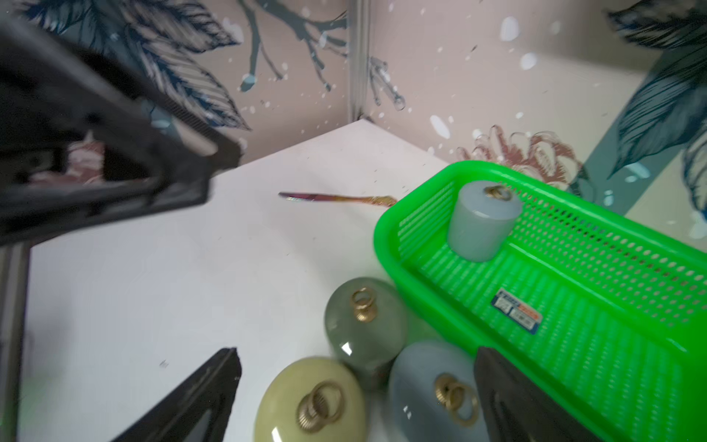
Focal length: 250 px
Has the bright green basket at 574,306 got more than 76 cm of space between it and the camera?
No.
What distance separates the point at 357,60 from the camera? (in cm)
Somewhere near 66.8 cm.
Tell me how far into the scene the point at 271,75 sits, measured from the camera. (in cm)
56.5 cm or so.
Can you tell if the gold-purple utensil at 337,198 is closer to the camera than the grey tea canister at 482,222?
No.
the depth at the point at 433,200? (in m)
It's roughly 0.355 m from the lens.
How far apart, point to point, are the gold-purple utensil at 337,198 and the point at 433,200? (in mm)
I'd say 191 mm.
